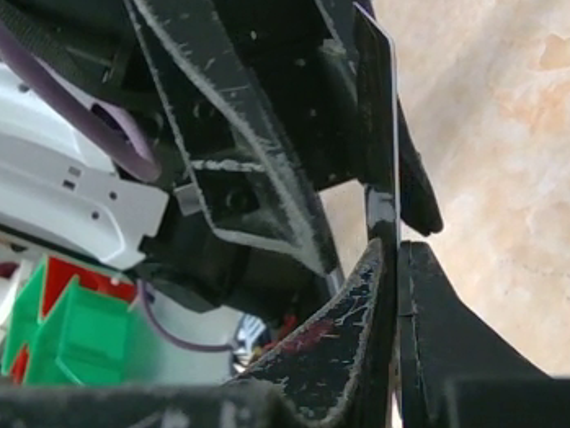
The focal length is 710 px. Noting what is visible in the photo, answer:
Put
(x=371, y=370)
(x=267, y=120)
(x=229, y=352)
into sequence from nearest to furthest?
(x=371, y=370)
(x=267, y=120)
(x=229, y=352)

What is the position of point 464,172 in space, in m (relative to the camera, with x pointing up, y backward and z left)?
(0.029, -0.491, -0.128)

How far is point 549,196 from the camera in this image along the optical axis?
0.409m

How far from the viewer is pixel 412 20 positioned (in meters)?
0.653

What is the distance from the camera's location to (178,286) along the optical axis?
0.553 m

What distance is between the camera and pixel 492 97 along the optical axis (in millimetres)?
496

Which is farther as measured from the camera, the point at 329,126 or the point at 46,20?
the point at 46,20

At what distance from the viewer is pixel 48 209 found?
519 mm

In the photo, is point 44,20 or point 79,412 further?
point 44,20

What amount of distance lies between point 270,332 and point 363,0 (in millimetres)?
445

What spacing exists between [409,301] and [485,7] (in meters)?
0.502

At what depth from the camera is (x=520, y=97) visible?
1.535 feet

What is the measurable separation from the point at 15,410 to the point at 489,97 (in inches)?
19.71

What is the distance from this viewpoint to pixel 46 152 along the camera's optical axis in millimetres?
500

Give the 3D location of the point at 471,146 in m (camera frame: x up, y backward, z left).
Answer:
(0.049, -0.497, -0.135)

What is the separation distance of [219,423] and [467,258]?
0.437 meters

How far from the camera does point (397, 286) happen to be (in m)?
0.114

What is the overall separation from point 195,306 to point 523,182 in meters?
0.283

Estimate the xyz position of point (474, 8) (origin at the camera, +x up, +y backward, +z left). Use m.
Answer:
(0.172, -0.566, -0.158)

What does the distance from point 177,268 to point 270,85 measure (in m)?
0.333

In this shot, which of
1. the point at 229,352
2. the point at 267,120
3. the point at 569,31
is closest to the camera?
the point at 267,120

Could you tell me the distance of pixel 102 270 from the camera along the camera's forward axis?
0.557 metres

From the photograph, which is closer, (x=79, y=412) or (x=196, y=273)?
(x=79, y=412)
